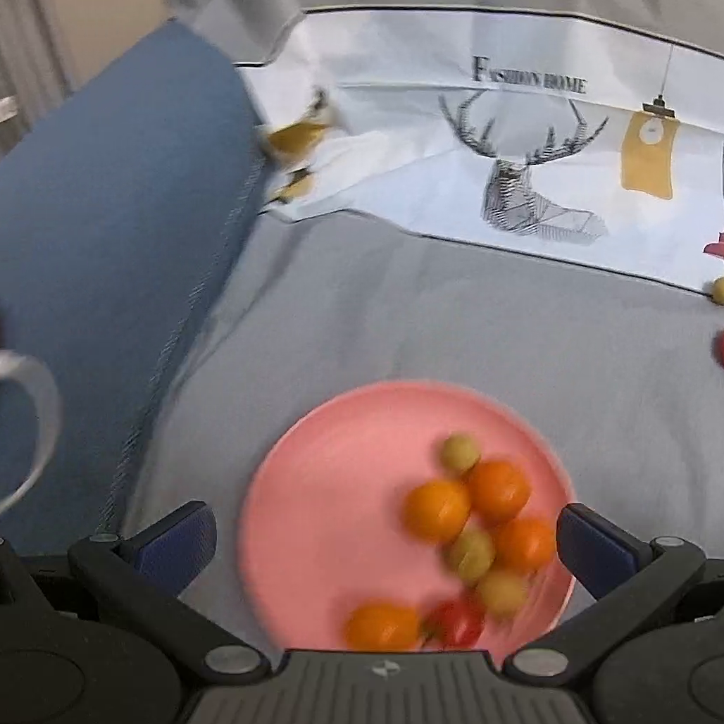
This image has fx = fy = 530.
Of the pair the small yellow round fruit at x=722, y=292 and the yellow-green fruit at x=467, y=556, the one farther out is the small yellow round fruit.
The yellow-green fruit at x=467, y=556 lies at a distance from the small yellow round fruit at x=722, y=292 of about 34.4 centimetres.
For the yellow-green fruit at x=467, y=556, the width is 3.0 centimetres.
